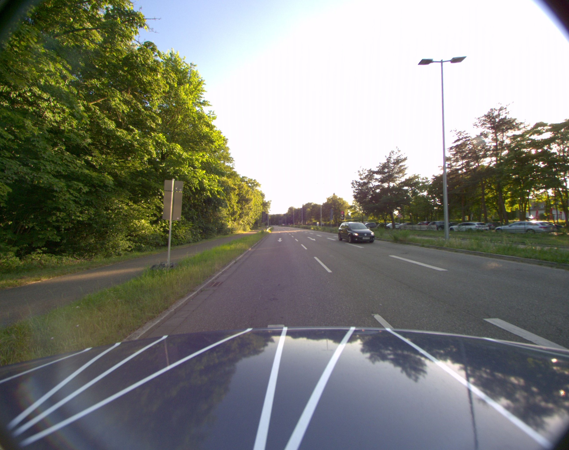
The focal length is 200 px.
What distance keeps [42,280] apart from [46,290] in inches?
35.8

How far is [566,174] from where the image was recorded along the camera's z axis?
25355 millimetres

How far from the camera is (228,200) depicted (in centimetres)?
2828

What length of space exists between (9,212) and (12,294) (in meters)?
4.23

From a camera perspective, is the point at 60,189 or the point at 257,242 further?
the point at 257,242

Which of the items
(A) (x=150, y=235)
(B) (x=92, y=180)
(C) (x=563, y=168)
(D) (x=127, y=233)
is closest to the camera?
(B) (x=92, y=180)

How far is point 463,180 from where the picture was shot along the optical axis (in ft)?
118

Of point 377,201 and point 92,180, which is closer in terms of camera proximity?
point 92,180

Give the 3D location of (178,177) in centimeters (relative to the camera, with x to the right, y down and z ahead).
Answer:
(-623, -289, 1164)

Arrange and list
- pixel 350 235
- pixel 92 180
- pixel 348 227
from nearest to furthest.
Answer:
pixel 92 180 → pixel 350 235 → pixel 348 227

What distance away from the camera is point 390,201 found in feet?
113

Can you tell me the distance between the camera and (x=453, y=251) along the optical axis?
368 inches

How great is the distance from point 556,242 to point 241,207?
117ft

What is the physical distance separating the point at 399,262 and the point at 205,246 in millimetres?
12582

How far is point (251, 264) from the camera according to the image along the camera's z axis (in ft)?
28.9

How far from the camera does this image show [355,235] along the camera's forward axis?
48.3ft

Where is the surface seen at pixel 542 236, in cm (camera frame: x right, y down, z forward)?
(2268, 80, 1766)

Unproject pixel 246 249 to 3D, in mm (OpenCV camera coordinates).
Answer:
(-2440, 1419, 12496)

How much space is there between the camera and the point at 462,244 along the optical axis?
10.3 m

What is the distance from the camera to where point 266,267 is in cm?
797

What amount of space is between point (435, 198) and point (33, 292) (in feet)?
198

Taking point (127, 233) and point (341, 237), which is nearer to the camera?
point (127, 233)

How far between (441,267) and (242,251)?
9.10 metres
